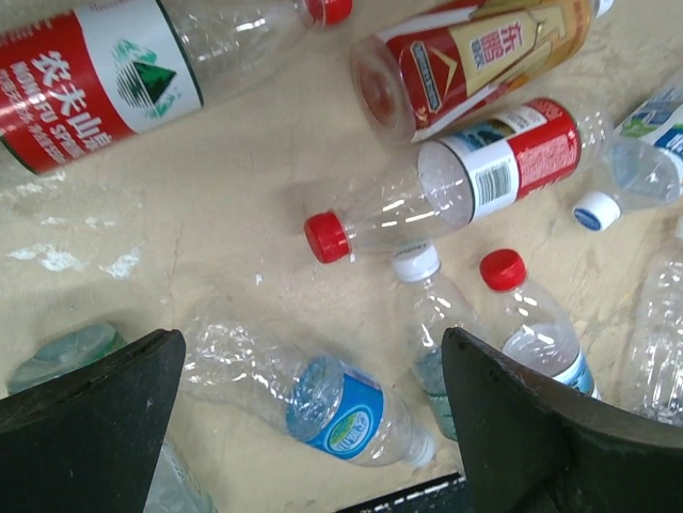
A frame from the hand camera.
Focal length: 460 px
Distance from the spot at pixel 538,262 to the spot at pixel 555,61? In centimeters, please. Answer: about 17.6 cm
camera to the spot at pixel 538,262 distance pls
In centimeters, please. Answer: about 41.1 cm
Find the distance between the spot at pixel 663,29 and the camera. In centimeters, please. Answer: about 39.3 cm
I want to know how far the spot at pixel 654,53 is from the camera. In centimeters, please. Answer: about 39.7 cm
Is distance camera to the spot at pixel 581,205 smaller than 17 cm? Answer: no
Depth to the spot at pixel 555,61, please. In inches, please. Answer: about 11.8 in
